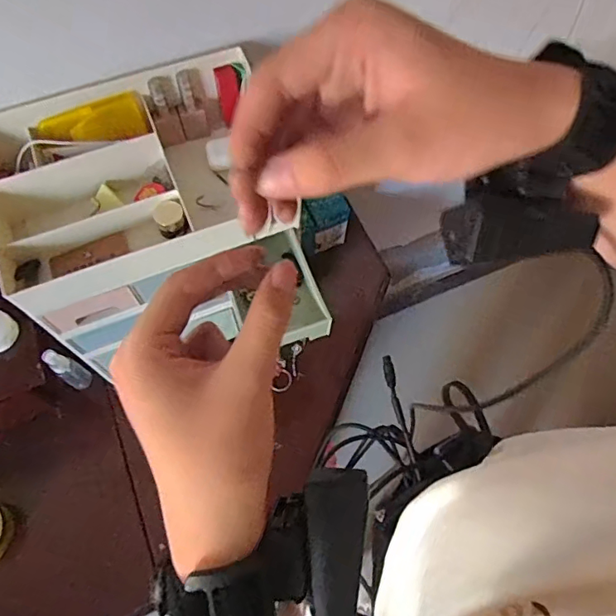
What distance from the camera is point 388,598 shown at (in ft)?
1.411

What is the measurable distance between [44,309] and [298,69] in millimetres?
457

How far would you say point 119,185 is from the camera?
23.17 inches

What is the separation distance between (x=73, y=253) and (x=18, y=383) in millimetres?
283

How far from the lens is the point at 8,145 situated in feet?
1.799

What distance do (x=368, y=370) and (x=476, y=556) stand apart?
489 mm

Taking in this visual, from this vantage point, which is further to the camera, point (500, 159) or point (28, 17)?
point (28, 17)

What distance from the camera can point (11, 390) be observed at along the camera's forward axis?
2.355 ft

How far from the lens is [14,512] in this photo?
69.6cm

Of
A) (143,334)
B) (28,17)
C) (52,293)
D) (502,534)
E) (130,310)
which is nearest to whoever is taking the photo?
(143,334)

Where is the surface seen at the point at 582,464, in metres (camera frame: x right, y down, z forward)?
(0.159, 0.091, 0.292)

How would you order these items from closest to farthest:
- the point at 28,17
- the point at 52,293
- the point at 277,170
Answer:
the point at 277,170, the point at 52,293, the point at 28,17

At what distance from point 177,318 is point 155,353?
2.0 centimetres

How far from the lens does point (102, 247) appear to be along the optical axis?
1.862ft

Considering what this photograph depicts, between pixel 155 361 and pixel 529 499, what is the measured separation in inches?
9.49

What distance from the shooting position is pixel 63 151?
1.830 ft

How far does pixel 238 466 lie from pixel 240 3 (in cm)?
85.9

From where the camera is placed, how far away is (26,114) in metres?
0.543

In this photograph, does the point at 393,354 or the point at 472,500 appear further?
the point at 393,354

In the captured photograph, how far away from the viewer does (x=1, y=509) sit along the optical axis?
680 mm

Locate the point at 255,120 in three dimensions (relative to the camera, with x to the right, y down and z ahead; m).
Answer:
(-0.019, -0.068, 0.184)

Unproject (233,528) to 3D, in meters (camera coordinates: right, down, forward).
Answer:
(-0.030, 0.089, 0.203)

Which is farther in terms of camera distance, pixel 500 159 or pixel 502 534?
pixel 502 534
